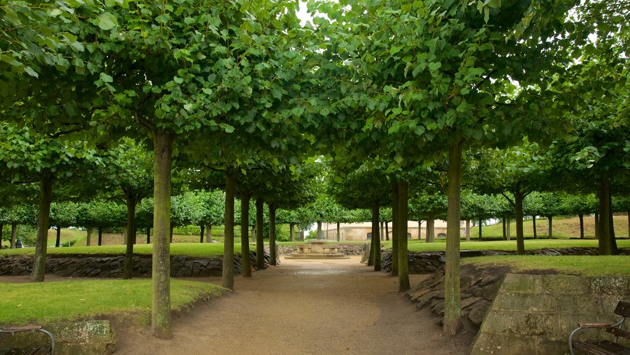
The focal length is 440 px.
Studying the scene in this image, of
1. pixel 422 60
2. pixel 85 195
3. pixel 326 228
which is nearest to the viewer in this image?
pixel 422 60

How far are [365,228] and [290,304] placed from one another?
50.0 m

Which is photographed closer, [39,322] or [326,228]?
[39,322]

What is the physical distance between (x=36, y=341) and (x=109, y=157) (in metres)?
8.21

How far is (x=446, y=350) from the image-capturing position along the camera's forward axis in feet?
20.5

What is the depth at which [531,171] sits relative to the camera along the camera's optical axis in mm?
13422

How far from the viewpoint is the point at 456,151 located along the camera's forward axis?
6.95 m

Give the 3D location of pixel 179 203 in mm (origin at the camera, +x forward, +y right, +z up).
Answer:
(29609, -9198, -1773)

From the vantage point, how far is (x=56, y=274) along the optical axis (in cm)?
1867

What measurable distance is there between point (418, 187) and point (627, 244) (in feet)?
42.3

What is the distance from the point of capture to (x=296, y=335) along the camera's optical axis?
777cm

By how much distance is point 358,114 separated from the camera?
273 inches

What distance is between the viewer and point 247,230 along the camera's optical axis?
16219 millimetres

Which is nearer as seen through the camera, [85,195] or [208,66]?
[208,66]

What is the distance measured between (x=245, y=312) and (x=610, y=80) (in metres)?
7.82

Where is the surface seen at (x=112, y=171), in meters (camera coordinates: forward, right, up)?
(12.77, -5.93, 0.19)

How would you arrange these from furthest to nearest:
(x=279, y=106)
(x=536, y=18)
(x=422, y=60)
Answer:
(x=279, y=106)
(x=422, y=60)
(x=536, y=18)

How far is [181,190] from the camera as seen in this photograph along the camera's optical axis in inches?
672

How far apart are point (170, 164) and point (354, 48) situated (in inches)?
132

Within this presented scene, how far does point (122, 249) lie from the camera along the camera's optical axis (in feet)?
68.7

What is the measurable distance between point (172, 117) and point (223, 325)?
4075mm

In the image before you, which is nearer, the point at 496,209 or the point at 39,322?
the point at 39,322

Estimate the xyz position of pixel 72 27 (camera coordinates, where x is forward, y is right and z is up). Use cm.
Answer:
(508, -282, 174)
